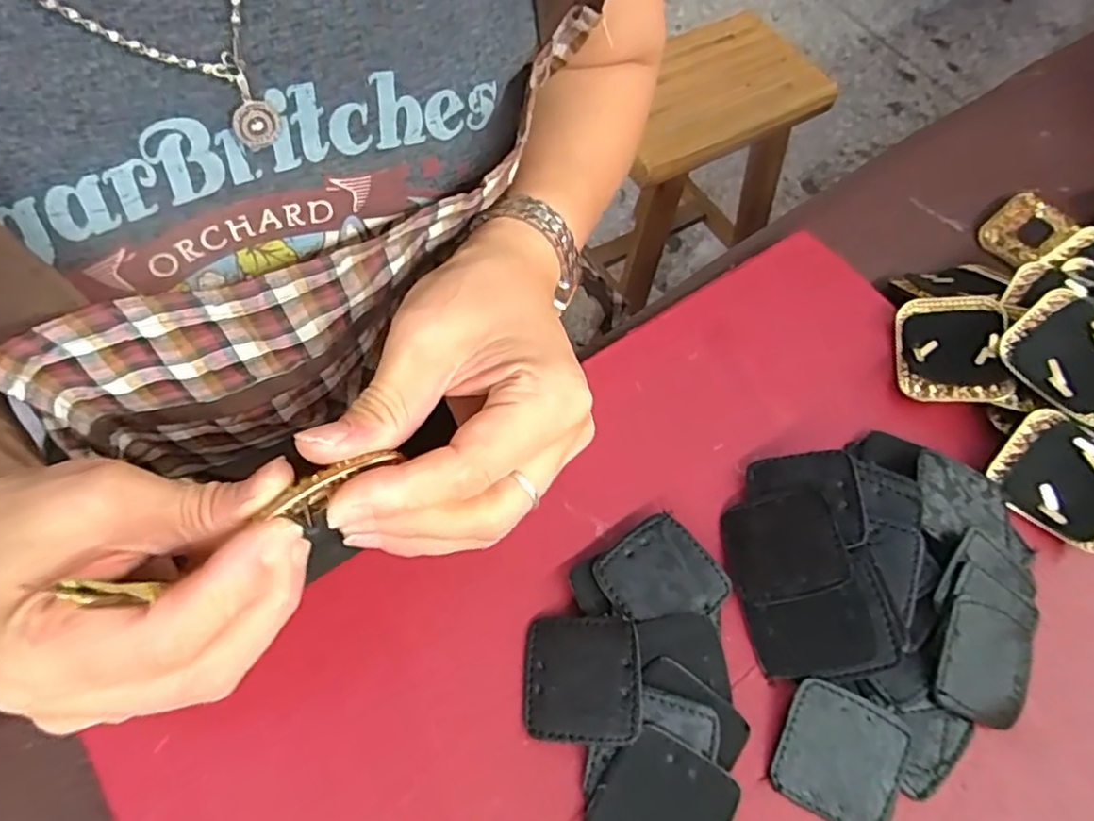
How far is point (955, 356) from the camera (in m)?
0.31
